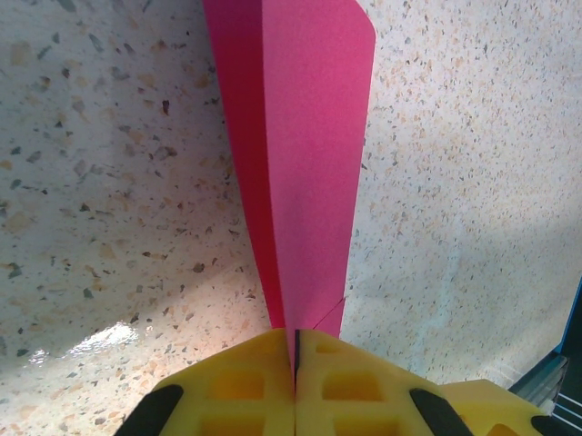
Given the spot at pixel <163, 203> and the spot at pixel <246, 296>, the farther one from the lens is the spot at pixel <246, 296>.
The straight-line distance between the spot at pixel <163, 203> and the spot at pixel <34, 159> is 31 millimetres.
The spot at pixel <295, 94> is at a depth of 103 millimetres.
